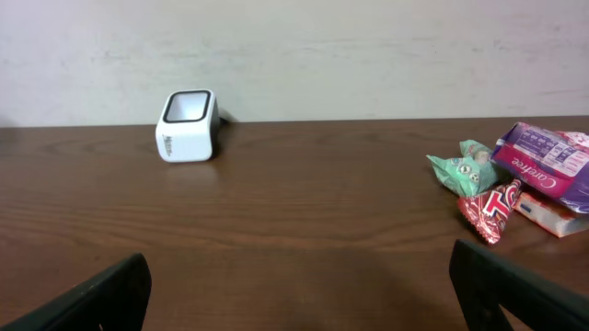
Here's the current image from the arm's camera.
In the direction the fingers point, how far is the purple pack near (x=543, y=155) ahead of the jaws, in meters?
The purple pack near (x=543, y=155) is 0.214m ahead.
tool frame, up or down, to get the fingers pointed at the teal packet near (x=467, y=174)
In the gripper frame, pointing straight at the teal packet near (x=467, y=174) requires the gripper to move down.
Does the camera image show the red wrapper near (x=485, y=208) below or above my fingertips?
In the camera image, the red wrapper near (x=485, y=208) is above the fingertips.
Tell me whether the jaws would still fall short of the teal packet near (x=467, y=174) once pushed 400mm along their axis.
No.
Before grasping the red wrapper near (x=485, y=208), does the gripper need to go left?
No.
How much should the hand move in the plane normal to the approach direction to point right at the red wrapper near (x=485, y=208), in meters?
The in-plane displacement from the gripper axis to the red wrapper near (x=485, y=208) amounts to 0.201m to the right and 0.099m down.
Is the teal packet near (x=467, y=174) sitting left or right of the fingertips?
Looks like right.
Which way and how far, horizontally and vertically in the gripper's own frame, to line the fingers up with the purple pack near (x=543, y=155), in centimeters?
In the gripper's frame, pointing the fingers straight at the purple pack near (x=543, y=155) calls for a shift of 26.1cm to the right and 4.9cm down.
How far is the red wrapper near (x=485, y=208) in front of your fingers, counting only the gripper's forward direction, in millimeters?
Approx. 192mm.
